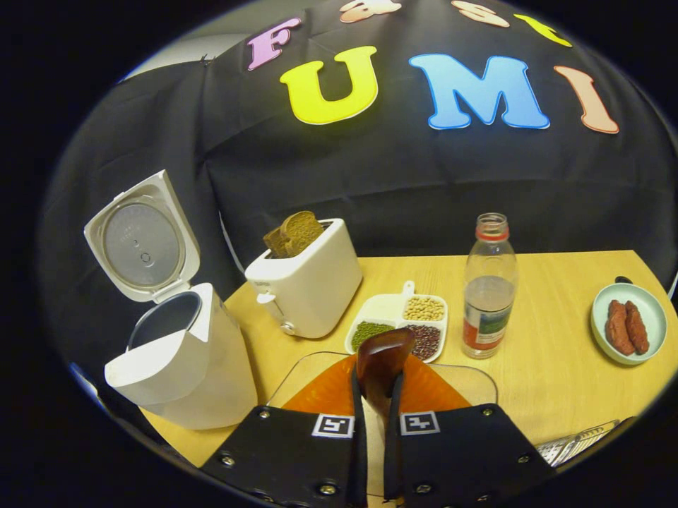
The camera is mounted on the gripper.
how far away is the shallow rice tray at (469, 381) from the dark wooden spoon at (383, 353)
(Unit: centimetres) Answer: Roughly 24.0 cm.
Quick one: depth of the plastic bottle at (489, 289), in centimetres? Answer: Roughly 18.3 cm.
How far from the camera would you say the dark wooden spoon at (383, 353) is, in centimetres? Answer: Roughly 9.0 cm.
I need to know if the shallow rice tray at (469, 381) is closer than 50 cm to the camera. Answer: Yes.
Tell me how far into the scene the white toaster at (306, 282) sits, measured from the camera. (Unit: centimetres) Answer: Roughly 34.3 cm.
